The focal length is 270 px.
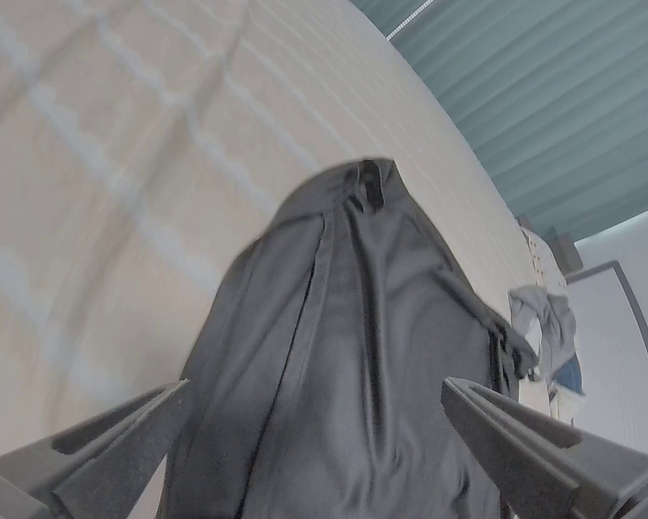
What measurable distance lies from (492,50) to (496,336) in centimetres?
141.7

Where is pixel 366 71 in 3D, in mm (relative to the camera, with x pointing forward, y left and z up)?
(480, -88, 382)

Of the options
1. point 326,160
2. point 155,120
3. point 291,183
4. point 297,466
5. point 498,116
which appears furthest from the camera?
point 498,116

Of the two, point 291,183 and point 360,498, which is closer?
point 360,498

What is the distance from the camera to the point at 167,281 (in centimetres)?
12.9

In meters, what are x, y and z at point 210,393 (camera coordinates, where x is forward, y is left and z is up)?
(0.116, 0.054, -0.064)

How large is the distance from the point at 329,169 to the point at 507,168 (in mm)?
1592

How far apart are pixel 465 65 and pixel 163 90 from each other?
1525 millimetres

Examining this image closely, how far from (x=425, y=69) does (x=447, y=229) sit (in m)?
1.269

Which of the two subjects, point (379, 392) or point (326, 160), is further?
point (326, 160)

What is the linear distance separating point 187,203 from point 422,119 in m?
0.662

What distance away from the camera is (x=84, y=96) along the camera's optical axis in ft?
0.389

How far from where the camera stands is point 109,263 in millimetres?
110

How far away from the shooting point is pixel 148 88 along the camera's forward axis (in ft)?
0.496

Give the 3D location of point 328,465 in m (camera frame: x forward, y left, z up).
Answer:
(0.140, -0.004, -0.124)

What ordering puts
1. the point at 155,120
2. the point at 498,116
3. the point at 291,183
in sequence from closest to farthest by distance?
1. the point at 155,120
2. the point at 291,183
3. the point at 498,116

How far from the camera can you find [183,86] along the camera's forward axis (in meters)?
0.171

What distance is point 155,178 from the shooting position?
0.139 metres

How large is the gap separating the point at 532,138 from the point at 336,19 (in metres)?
1.268

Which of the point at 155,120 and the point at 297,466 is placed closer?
the point at 297,466

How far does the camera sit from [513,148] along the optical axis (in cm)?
126.1

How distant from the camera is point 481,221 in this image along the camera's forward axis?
621mm

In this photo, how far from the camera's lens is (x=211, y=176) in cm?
16.7
